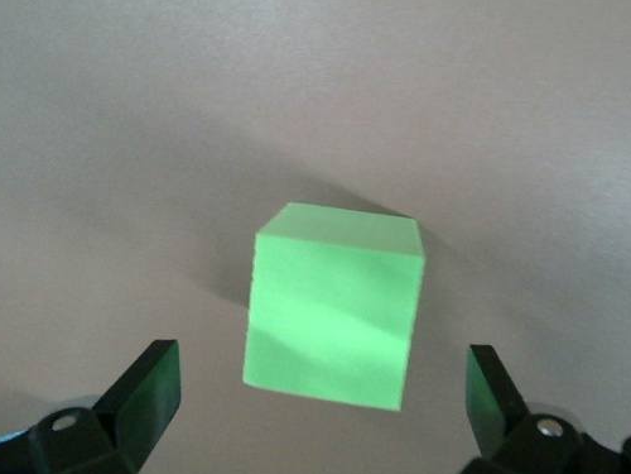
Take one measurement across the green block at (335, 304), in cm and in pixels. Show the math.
True size ≈ 6.0 cm
Endpoints: (251, 292), (414, 316)
Apparent size = √((414 - 251)² + (316 - 292)²) = 165 px
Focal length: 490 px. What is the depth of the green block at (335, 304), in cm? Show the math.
Depth = focal length · true size / apparent size = 490 · 6.0 / 165 = 17.8 cm
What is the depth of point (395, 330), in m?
0.176
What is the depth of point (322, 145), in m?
0.228
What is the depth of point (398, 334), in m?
0.176
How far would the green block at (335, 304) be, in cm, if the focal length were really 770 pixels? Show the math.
Depth = focal length · true size / apparent size = 770 · 6.0 / 165 = 28.0 cm
